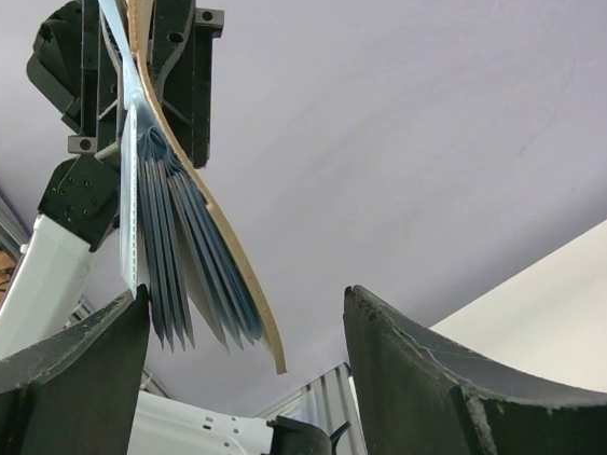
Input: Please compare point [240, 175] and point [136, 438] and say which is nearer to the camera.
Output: point [136, 438]
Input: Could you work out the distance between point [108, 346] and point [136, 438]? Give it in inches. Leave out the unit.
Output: 15.7
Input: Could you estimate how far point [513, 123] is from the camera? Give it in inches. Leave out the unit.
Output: 27.5
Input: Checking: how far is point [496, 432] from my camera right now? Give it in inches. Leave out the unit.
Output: 2.3
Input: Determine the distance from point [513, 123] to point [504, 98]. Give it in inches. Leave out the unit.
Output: 1.5
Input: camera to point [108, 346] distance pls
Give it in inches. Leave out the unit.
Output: 3.9
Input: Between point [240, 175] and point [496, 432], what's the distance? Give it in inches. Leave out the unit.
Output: 26.0
